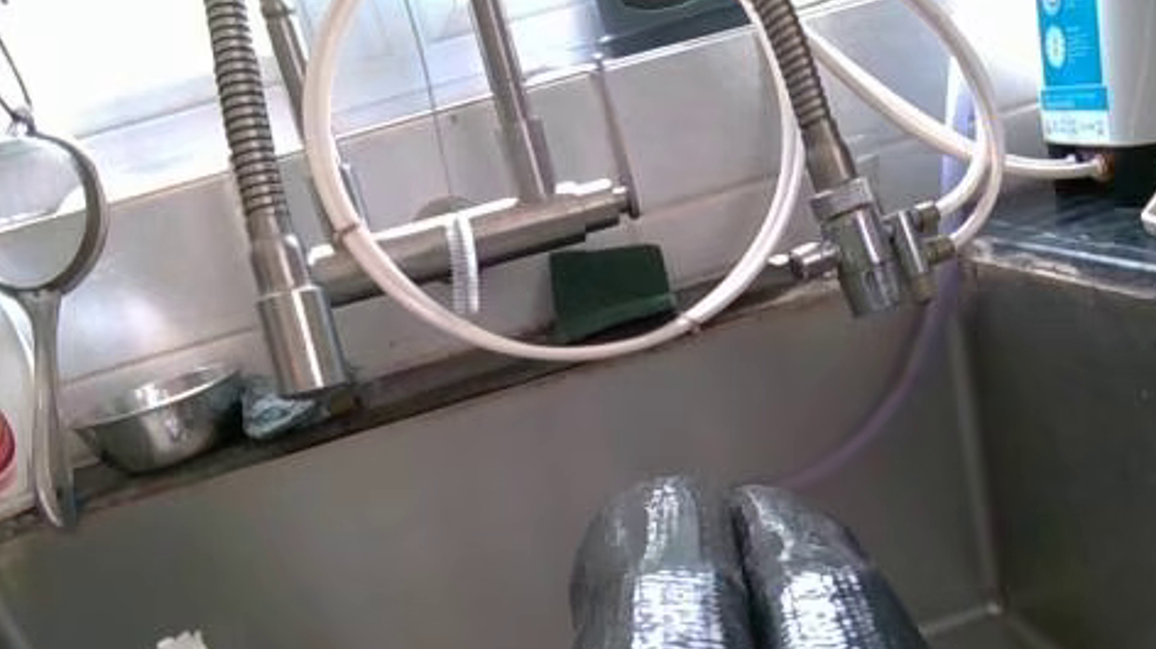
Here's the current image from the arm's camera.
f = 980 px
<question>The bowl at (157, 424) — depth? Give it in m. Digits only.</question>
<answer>0.485</answer>
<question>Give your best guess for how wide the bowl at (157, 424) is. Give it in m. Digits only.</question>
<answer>0.077</answer>
